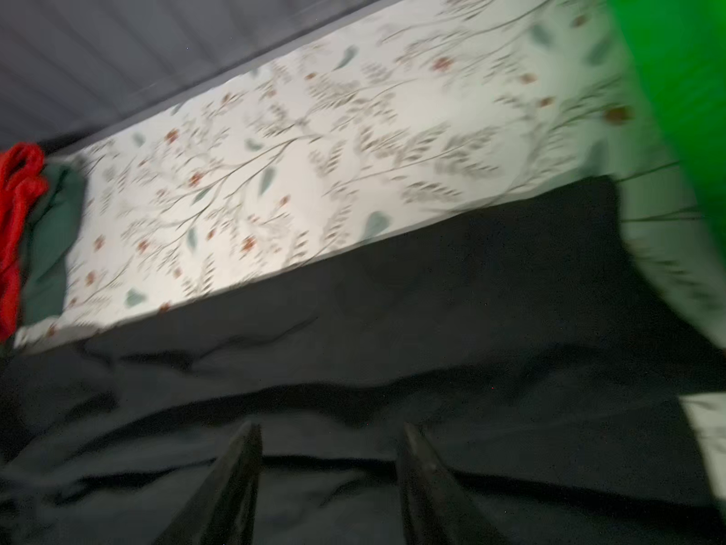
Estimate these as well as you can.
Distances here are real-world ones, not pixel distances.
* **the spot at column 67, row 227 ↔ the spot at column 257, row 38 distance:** 0.306 meters
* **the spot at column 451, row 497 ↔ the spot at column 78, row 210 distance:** 0.488 meters
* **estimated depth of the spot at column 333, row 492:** 0.209 meters
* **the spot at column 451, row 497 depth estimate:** 0.068 meters
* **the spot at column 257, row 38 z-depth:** 0.334 meters
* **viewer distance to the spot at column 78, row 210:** 0.350 meters
